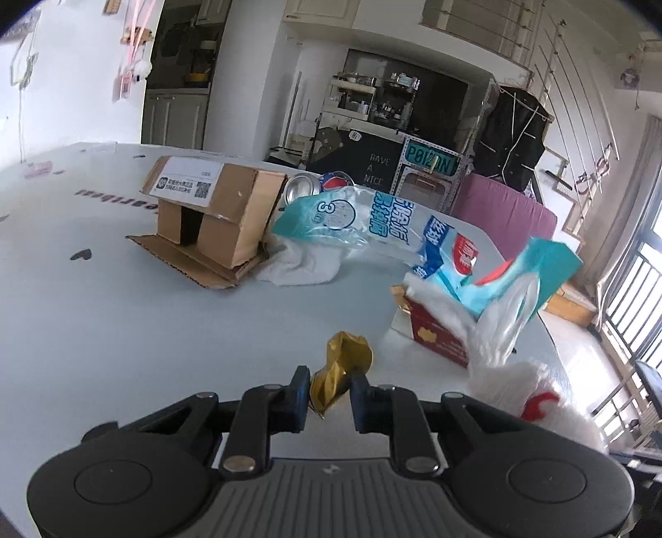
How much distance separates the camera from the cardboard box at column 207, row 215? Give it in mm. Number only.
237
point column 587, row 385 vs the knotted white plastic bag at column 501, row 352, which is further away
point column 587, row 385
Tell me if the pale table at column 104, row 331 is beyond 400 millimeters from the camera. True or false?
False
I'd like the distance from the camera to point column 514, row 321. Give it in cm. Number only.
16.4
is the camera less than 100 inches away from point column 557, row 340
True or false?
True
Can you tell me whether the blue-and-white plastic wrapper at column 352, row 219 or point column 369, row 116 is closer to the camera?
blue-and-white plastic wrapper at column 352, row 219
